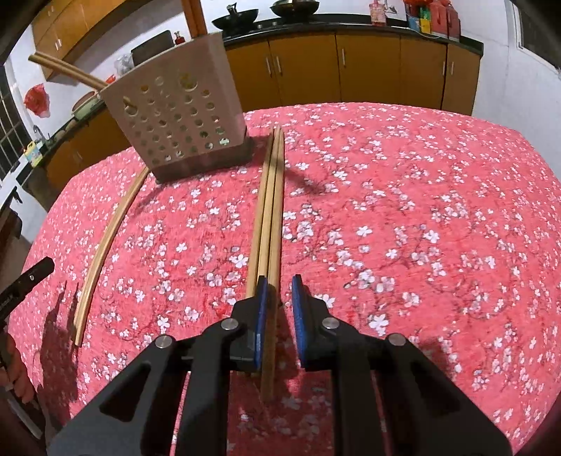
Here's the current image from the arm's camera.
<question>Which lies at a shorter distance from the camera: the surface at <266, 82> or the surface at <154, 245>? Reply in plain English.</question>
<answer>Weighing the surface at <266, 82> against the surface at <154, 245> for camera distance, the nearer is the surface at <154, 245>.</answer>
<question>hey which is further back, the surface at <155, 271> or the surface at <192, 166>
Reply in plain English.</question>
<answer>Checking the surface at <155, 271> against the surface at <192, 166>, the farther from the camera turns out to be the surface at <192, 166>.</answer>
<question>Looking at this photo, what's the depth of the surface at <345, 84>? Report lengths in inches. Reply in plain English.</question>
<answer>The surface at <345, 84> has a depth from the camera of 41.5 in.</answer>
<question>Distance of the surface at <361, 146> from the lens? Report lengths in inches. Reply in plain English.</question>
<answer>The surface at <361, 146> is at a depth of 8.4 in.</answer>
<question>Not the pixel distance, the real one: how far is the surface at <361, 146> from the surface at <154, 245>? Report lengths in inches. Reply in plain English.</question>
<answer>In the real scene, the surface at <361, 146> and the surface at <154, 245> are separated by 9.1 in, point to point.</answer>
